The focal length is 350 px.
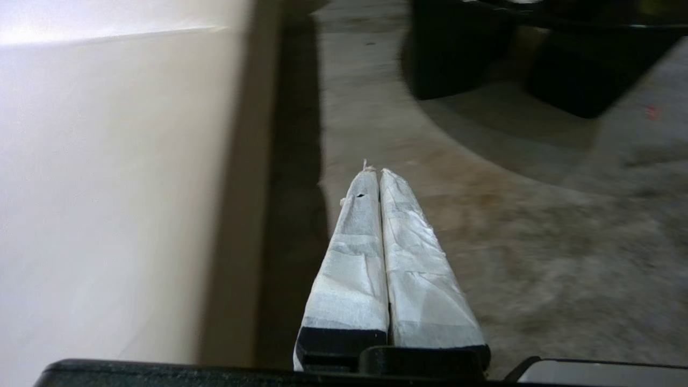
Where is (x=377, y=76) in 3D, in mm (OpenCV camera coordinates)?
(114, -419, 1191)

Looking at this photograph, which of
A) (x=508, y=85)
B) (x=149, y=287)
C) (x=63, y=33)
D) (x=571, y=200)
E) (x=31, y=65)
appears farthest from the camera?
(x=508, y=85)

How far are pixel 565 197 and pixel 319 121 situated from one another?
701 mm

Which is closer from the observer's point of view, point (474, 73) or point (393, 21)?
point (474, 73)

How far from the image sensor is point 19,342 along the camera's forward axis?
27.6cm

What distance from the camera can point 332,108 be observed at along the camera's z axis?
1.098 meters

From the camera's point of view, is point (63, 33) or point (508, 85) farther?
point (508, 85)

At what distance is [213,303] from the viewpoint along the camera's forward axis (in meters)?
0.323

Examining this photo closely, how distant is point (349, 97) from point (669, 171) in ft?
2.992

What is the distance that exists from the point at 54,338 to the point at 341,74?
1093 mm

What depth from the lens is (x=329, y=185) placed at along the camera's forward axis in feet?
3.029

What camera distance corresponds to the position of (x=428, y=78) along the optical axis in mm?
1039

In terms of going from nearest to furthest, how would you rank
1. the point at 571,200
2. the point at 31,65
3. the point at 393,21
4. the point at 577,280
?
the point at 31,65
the point at 577,280
the point at 571,200
the point at 393,21

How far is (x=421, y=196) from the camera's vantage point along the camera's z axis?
35.00 inches

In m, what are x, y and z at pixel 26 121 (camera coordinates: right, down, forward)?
(-0.391, -0.096, 0.429)

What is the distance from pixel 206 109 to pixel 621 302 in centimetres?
86.7

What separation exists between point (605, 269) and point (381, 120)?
677 millimetres

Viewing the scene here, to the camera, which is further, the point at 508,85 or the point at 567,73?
the point at 508,85

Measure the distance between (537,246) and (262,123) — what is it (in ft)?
2.196

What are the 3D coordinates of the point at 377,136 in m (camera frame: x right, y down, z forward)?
(0.099, -0.183, 1.024)

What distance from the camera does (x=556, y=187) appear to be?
0.898m

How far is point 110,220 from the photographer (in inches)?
13.23

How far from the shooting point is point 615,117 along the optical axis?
41.00 inches
